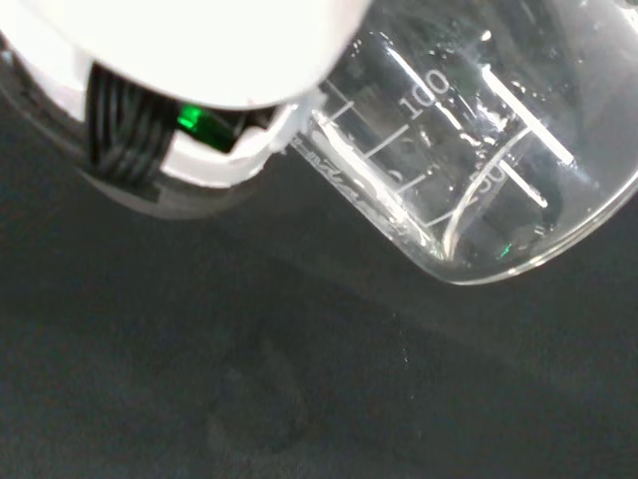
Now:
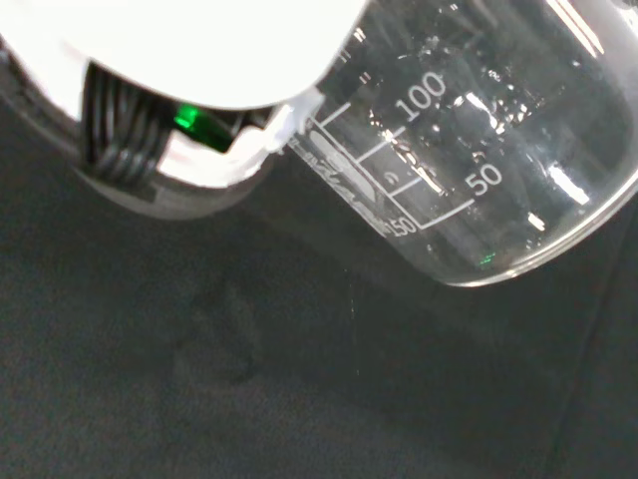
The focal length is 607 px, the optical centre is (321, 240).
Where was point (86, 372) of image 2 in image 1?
[111, 442]
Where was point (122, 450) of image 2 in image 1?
out of view
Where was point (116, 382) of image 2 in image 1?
[144, 453]
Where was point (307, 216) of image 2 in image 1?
[344, 258]
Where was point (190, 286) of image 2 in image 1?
[221, 341]
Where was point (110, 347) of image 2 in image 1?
[136, 413]
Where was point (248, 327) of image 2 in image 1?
[288, 385]
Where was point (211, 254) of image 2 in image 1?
[242, 305]
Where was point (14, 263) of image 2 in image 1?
[33, 326]
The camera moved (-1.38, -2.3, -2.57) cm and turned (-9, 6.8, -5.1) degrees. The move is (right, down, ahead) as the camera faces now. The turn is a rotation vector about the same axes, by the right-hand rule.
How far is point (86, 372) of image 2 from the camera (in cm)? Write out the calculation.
Same point in image 1: (111, 442)
Lens distortion: small
Without the rotation = (111, 442) rotated by (9, -6.8, 5.1) degrees = (23, 325)
Disparity in x = 23 − 86 = -63 px
Pixels from centre = 23 − 321 = -298 px
Depth = (focal length × move right − pixels from centre × move ahead) / disparity = (607 × (-1.38) − (-298) × (-2.57)) / (-63) = (-837.66 − 765.86) / (-63) = -1603.52 / (-63) = 25.5 cm
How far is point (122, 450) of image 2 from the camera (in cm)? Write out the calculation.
Same point in image 1: out of view, so can't triangulate
Depth ≈ 25.5 cm
